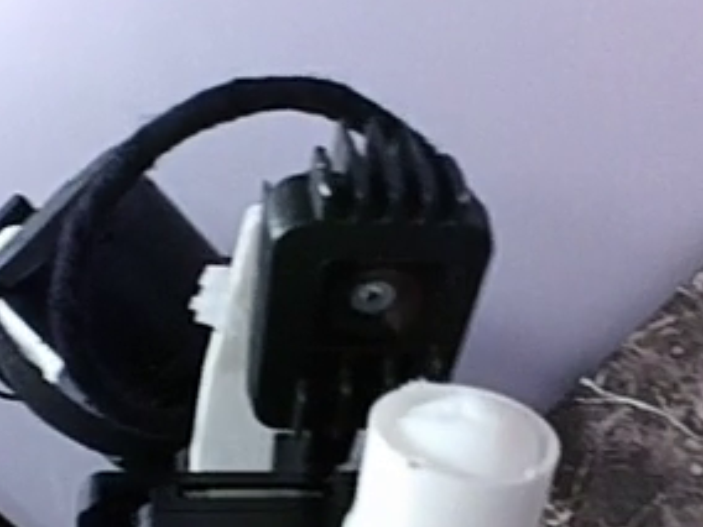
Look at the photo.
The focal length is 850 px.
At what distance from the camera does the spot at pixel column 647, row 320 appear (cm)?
Roughly 72.0cm from the viewpoint.
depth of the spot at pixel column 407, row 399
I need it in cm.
9.4cm or so.
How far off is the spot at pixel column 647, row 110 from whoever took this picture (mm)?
Approximately 732mm.
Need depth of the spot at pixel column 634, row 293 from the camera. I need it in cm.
It's roughly 76.1cm from the lens.
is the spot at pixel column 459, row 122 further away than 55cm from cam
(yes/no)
yes
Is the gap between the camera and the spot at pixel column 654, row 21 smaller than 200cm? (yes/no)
yes
